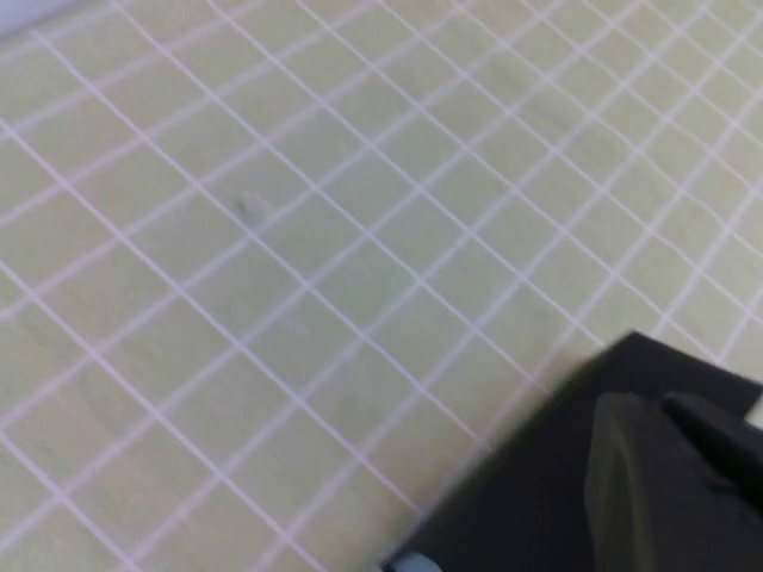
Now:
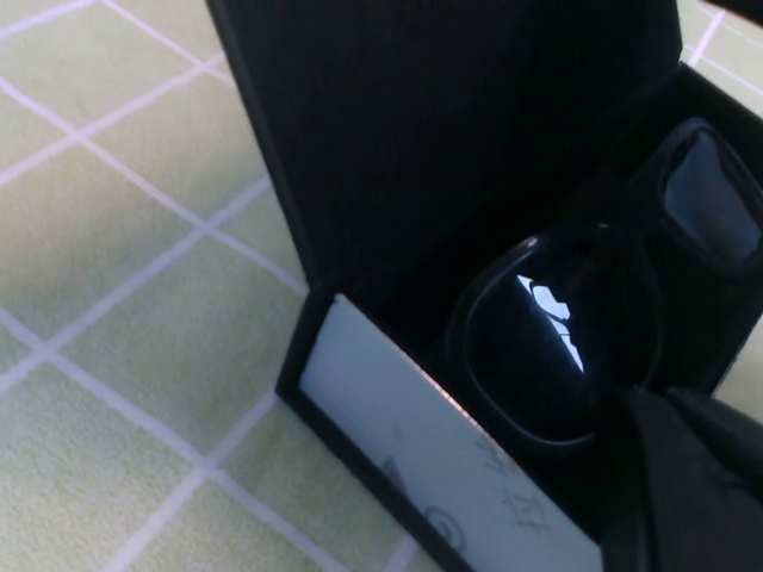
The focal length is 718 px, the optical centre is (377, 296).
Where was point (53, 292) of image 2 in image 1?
[284, 522]
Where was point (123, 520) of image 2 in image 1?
out of view
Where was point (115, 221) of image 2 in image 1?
[310, 472]
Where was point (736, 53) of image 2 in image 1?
[734, 257]
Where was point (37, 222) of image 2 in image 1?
[274, 476]
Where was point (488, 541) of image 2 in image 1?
out of view
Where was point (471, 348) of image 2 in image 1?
out of view
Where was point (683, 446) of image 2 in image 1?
on the gripper
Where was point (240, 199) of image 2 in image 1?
[373, 449]
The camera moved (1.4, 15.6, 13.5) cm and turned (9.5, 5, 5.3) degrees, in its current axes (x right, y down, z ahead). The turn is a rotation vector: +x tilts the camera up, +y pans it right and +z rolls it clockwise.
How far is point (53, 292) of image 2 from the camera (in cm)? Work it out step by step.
Match in image 1: (284, 522)
Lens distortion: small
With the camera's turn undone = (284, 522) rotated by (-9.5, -5, -5.3) degrees = (239, 677)
Parallax in y = 677 − 292 = 385 px
Pixels from centre = 677 − 296 = 381 px
Depth = (focal length × move down − pixels from centre × move ahead) ÷ parallax = (718 × 15.6 − 381 × 13.5) ÷ 385 = (11200.8 − 5143.5) ÷ 385 = 6057.3 ÷ 385 = 15.7 cm
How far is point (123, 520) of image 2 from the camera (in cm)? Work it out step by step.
Match in image 1: out of view, so can't triangulate
Depth ≈ 13.2 cm
